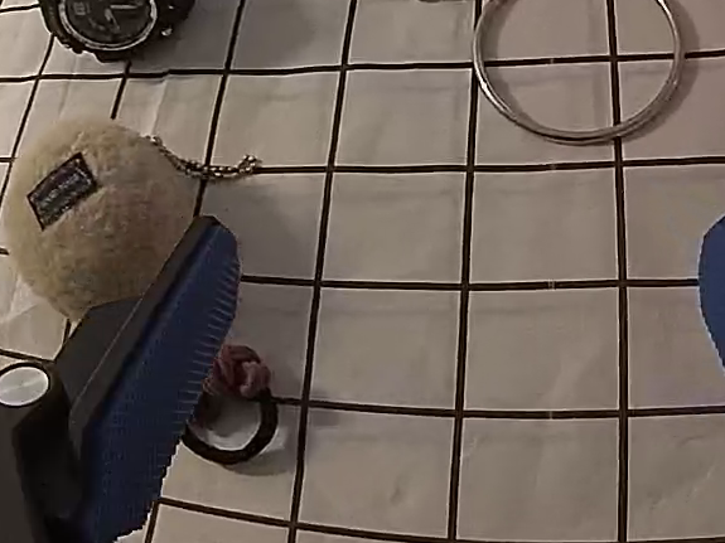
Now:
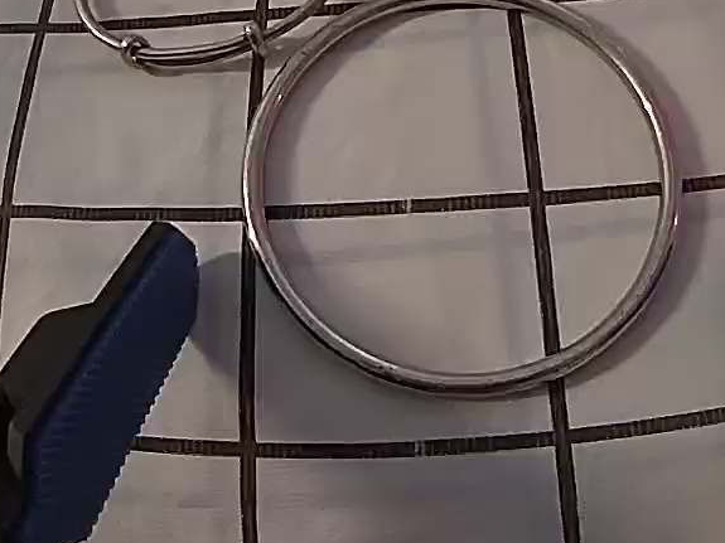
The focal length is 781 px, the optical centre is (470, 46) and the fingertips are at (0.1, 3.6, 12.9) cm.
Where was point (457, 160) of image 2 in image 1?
[577, 41]
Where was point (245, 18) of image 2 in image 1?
out of view
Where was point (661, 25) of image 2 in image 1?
out of view
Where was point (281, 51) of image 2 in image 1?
out of view
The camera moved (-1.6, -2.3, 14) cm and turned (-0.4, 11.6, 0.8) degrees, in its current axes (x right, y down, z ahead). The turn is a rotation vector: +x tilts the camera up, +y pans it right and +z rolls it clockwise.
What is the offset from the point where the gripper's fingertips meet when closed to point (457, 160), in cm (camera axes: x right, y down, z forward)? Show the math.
In image 1: (577, 41)
Lens distortion: small
Without the rotation = (577, 41) rotated by (0.4, -11.6, -0.8) degrees = (418, 35)
Shift in y = 35 - 160 = -125 px
Pixels from centre = 35 - 46 = -11 px
Depth = (focal length * move down - pixels from centre * move ahead) / shift = (781 * (-2.3) - (-11) * 14) / (-125) = (-1796.3 - (-154)) / (-125) = -1642.3 / (-125) = 13.1 cm
Right of the camera = (x - centre x) * depth / focal length = (457 - 470) * 13.1 / 781 = -0.2 cm
Down from the camera = (y - centre y) * depth / focal length = (160 - 46) * 13.1 / 781 = 1.9 cm
Offset = (right, down, depth) - fingertips = (-0.2, 1.9, 13.1) - (0.1, 3.6, 12.9) = (-0.3, -1.7, 0.2) cm
If I closed now, would that point be between the fingertips? maybe
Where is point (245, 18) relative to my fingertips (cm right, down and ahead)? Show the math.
In image 1: out of view, so can't triangulate
Depth by eye: about 14.1 cm
Right of the camera = (x - centre x) * depth / focal length = (245 - 470) * 14.1 / 781 = -4.1 cm
Down from the camera = (y - centre y) * depth / focal length = (18 - 46) * 14.1 / 781 = -0.5 cm
Offset = (right, down, depth) - fingertips = (-4.1, -0.5, 14.1) - (0.1, 3.6, 12.9) = (-4.2, -4.1, 1.2) cm
If I closed now, would that point be between the fingertips? no
